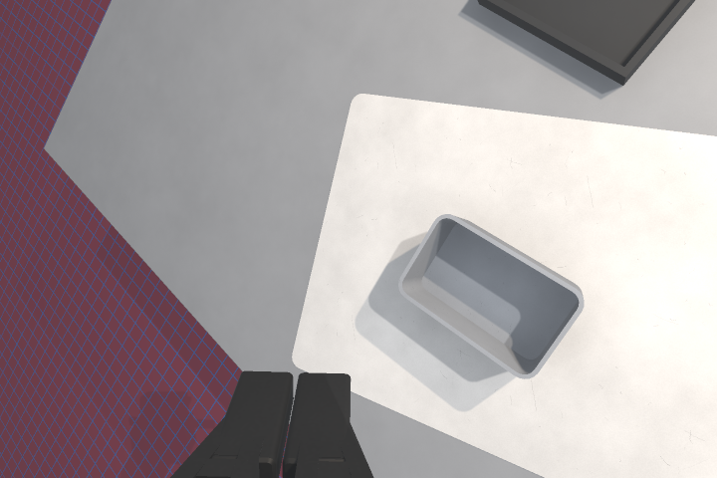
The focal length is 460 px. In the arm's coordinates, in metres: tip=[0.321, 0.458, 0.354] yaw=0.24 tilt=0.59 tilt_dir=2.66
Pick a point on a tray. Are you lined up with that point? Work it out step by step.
Tray: pixel (491, 295)
Spot straight below the gripper: (499, 291)
Gap right in the image ≈ -0.005 m
Gap up in the image ≈ -0.003 m
Image right, in the arm's axes = (cos(yaw), sin(yaw)) = (cos(0.24), sin(0.24)) = (0.971, 0.238)
Image up, in the arm's axes = (-sin(yaw), cos(yaw)) = (-0.238, 0.971)
Move = gap right · image right + gap up · image up = -0.005 · (0.971, 0.238) + (-0.003) · (-0.238, 0.971) = (-0.004, -0.004) m
New position = tip + move = (0.321, 0.458) + (-0.004, -0.004) = (0.317, 0.454) m
Distance to move = √((-0.004)² + (-0.004)²) = 0.006 m
Lined up (within 0.02 m)? 0.006 < 0.02, so yes
